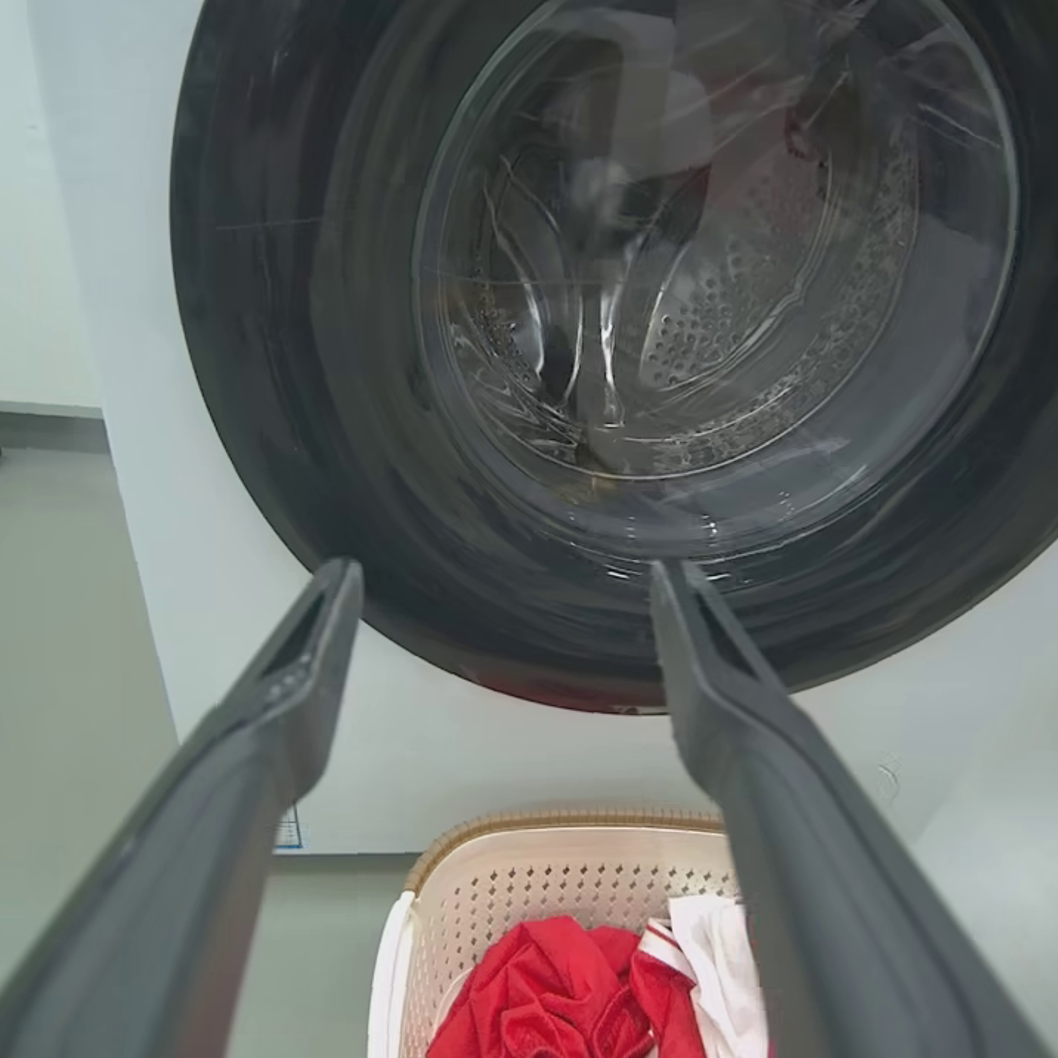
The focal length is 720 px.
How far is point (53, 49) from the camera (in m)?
0.28
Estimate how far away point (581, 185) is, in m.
0.35
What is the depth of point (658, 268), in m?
0.38
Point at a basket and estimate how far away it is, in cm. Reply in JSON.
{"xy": [588, 863], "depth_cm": 49.6}
